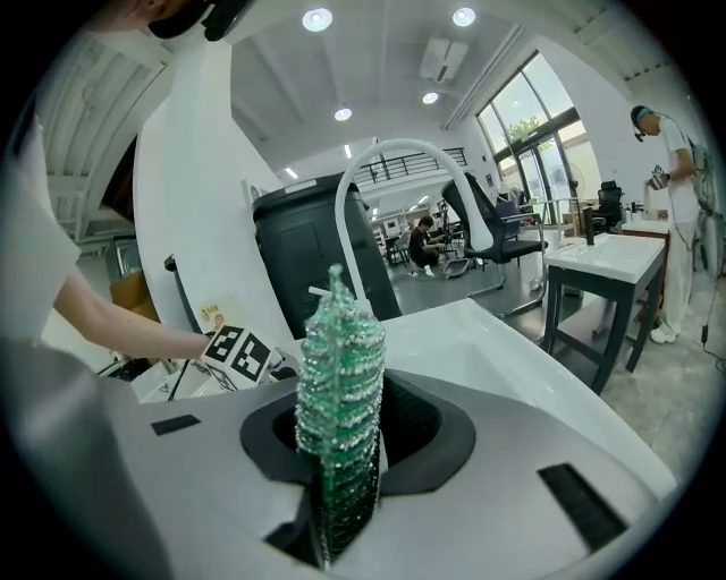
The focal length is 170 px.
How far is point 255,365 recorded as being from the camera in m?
0.185

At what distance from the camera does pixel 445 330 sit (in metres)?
0.314

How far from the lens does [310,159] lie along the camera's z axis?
461.5cm

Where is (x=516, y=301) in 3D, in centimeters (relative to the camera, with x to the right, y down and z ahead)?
(109.5, 10.2, 98.0)

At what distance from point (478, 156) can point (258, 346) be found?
6.280 metres

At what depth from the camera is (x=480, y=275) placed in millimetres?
1691

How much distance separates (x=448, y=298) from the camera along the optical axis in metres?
1.475

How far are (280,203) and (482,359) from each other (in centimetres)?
82.9

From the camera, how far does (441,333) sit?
30.9 cm

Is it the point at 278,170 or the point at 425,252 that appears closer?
the point at 425,252

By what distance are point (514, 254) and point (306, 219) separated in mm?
1179

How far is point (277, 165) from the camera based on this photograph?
14.868 ft

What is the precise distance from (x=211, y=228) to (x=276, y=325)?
1.375 ft

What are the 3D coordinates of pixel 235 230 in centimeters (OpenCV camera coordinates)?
(-46.1, -20.7, 52.2)

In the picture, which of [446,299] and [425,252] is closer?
[446,299]

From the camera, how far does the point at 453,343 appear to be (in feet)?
0.919

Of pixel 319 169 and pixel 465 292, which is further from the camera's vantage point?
pixel 319 169

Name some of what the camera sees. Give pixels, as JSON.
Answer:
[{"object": "green scrubber", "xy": [338, 364]}]
